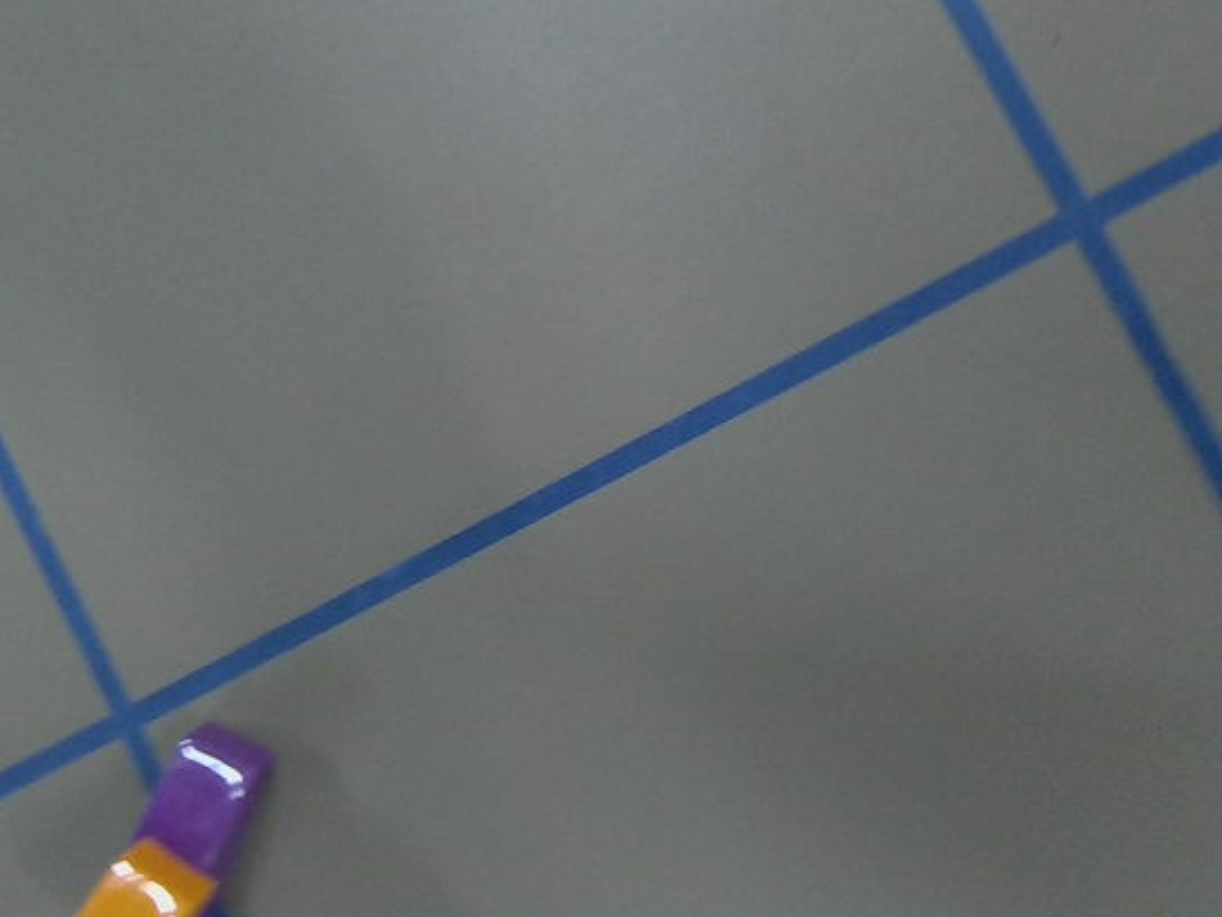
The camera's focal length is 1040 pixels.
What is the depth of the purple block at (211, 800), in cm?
38.7
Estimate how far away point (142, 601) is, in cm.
40.9
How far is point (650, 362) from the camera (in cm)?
37.6
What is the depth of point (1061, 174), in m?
0.353
